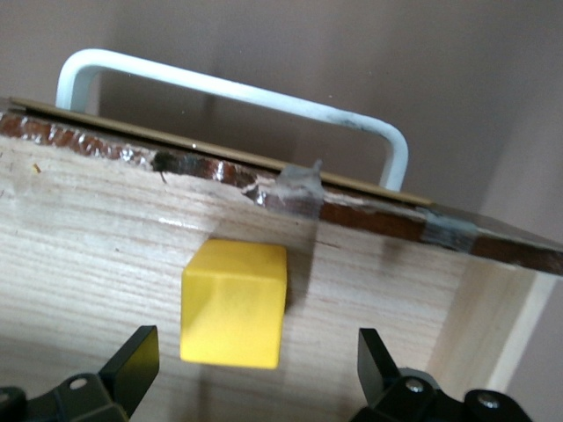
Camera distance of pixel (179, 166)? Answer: 136 mm.
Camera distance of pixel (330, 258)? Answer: 207 mm.
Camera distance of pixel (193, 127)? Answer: 301 mm.
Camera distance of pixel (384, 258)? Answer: 206 mm.
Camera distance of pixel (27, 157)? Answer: 193 mm.
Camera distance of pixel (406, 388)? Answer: 103 mm.
